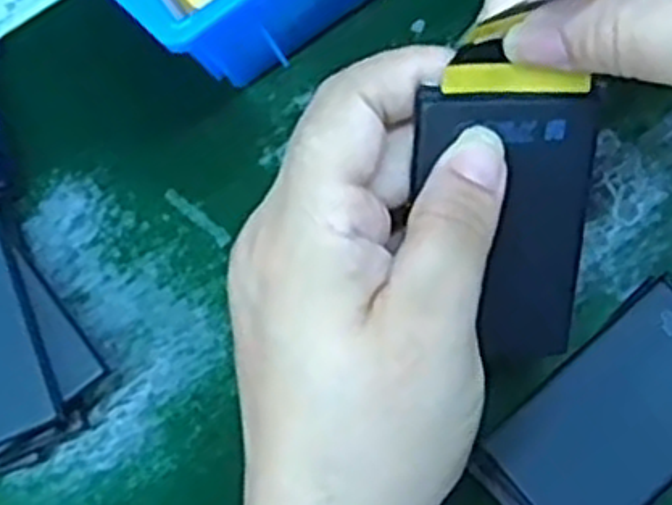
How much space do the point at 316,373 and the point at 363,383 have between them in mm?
11

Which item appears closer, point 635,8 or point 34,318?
point 635,8

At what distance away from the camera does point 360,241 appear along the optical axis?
0.226 meters

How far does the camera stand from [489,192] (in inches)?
9.41

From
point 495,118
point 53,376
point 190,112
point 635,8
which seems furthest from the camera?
point 190,112

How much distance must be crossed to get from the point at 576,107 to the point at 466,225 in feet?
0.149

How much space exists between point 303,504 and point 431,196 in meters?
0.074

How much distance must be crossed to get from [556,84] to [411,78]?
37 millimetres

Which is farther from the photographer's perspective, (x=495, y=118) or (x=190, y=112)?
(x=190, y=112)

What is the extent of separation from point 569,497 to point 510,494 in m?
0.018

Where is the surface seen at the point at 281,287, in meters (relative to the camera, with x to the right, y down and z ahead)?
(-0.011, 0.008, 0.223)

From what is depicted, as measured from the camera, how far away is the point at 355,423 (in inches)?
8.46

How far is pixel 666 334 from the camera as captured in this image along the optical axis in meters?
0.300

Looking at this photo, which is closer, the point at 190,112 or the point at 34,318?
the point at 34,318

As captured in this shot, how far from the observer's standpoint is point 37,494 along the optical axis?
0.344m

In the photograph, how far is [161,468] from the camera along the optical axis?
33.8cm

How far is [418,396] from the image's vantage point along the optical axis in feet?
0.701

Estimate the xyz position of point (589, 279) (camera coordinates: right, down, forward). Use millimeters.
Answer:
(83, 9, 323)

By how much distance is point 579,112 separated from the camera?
9.78 inches

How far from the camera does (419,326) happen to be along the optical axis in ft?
0.711

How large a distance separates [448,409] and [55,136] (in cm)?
20.9

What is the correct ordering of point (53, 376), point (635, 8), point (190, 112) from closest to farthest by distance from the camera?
point (635, 8)
point (53, 376)
point (190, 112)

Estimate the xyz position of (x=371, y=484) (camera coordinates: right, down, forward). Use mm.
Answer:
(8, 49, 217)
